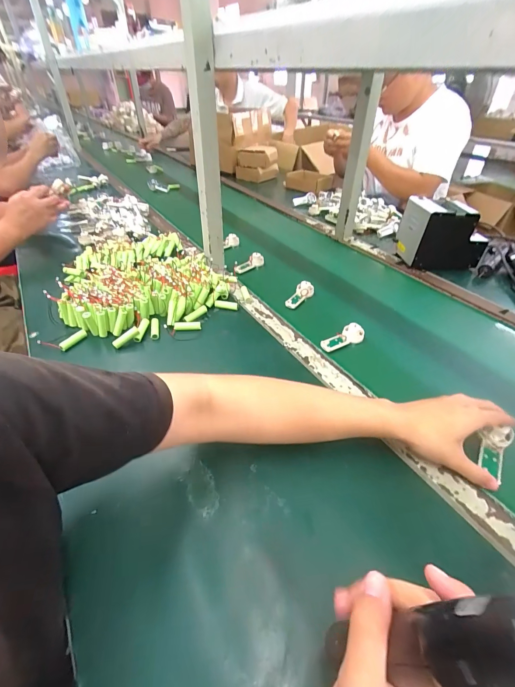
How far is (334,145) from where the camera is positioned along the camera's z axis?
1.330m

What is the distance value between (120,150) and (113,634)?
7.893 feet

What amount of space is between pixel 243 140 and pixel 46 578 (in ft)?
6.259

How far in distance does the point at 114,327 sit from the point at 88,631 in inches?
17.30

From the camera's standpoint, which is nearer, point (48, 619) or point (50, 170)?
point (48, 619)

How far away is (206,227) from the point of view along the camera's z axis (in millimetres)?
725

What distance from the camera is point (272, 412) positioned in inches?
15.06

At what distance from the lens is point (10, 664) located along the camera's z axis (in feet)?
0.770

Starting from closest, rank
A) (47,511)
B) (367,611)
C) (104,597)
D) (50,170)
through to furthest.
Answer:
(367,611) < (47,511) < (104,597) < (50,170)

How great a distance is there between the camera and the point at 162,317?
2.148 feet

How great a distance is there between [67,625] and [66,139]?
2.078 m

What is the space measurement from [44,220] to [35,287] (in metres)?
0.188

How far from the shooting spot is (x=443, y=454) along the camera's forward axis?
1.264 ft

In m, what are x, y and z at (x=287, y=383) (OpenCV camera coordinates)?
(0.037, 0.050, 0.399)

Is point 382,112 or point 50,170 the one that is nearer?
point 382,112

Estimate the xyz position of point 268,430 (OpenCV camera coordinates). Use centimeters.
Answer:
(1.3, 10.4, 38.4)

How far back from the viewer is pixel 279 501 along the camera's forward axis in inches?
14.82

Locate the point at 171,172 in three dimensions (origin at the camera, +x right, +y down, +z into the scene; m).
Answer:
(-0.477, -0.945, 1.771)

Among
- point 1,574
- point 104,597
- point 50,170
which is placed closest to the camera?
point 1,574

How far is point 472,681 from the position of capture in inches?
5.05

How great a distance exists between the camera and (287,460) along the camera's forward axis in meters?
0.433

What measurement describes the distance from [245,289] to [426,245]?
47.1cm

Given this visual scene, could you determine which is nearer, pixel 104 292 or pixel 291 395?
pixel 291 395
